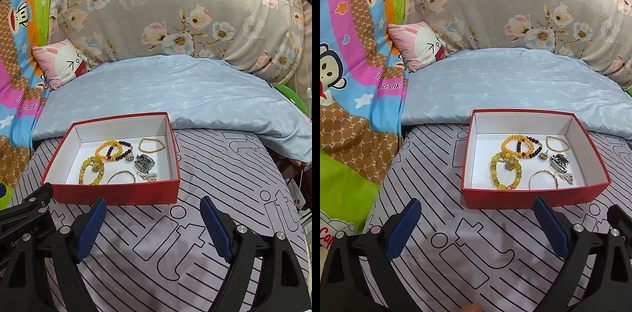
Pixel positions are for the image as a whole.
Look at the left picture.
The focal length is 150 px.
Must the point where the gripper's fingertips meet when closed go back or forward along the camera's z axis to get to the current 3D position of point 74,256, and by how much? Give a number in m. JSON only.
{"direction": "back", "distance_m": 0.076}

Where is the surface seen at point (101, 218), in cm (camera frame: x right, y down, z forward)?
(-4.0, 4.7, 9.9)

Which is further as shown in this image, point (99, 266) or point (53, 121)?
point (53, 121)

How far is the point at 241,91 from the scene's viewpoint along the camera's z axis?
530 millimetres

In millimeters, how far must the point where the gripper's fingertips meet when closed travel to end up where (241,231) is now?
80

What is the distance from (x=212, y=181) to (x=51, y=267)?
33.1cm

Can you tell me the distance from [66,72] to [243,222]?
105.1 centimetres

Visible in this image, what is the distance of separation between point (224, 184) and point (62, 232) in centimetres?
26.3

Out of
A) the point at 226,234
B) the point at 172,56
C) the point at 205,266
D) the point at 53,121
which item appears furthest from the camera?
the point at 172,56

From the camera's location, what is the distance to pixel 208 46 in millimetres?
805

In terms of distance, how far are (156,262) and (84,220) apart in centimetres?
14.9

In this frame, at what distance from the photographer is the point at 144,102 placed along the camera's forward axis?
1.391 ft

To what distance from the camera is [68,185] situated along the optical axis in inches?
7.42

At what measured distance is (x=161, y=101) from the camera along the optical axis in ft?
1.369

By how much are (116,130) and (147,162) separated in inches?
4.76

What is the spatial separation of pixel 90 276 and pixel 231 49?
130.8cm

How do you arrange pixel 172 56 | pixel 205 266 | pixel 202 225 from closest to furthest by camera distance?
1. pixel 205 266
2. pixel 202 225
3. pixel 172 56

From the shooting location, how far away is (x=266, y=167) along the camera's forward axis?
0.274 metres

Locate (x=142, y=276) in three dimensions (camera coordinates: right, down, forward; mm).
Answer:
(-18, 167, 155)

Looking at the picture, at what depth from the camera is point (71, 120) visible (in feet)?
1.242

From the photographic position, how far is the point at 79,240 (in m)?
0.062

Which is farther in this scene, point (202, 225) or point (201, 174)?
point (201, 174)

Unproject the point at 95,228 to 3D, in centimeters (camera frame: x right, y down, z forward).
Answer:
(-4.0, 4.7, 8.4)

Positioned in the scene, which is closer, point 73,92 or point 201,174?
point 201,174

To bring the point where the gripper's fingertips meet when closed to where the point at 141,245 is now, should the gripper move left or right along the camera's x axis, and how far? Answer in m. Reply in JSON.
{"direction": "left", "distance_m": 0.020}

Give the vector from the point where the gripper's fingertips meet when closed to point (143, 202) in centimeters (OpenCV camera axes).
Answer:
(-1.9, 3.4, 10.2)

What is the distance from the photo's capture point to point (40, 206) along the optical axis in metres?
0.081
